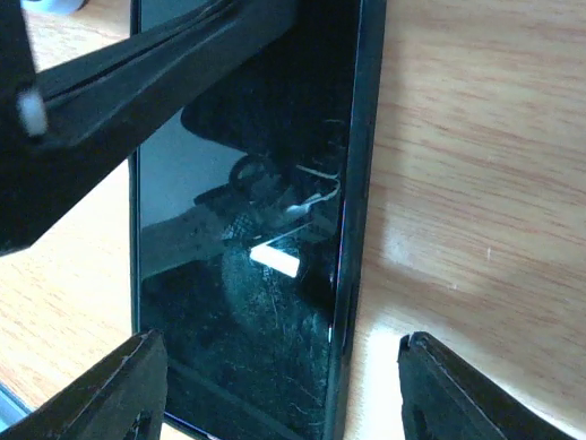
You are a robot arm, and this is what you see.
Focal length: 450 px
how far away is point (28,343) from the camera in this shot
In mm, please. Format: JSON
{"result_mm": 205}
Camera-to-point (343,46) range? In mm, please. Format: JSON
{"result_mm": 99}
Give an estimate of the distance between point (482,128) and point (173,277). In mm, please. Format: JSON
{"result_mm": 95}
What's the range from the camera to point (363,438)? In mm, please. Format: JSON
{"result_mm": 129}
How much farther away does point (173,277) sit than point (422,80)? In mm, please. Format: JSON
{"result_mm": 33}
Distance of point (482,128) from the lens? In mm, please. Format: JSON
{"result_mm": 99}
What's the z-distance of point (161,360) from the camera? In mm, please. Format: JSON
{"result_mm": 95}
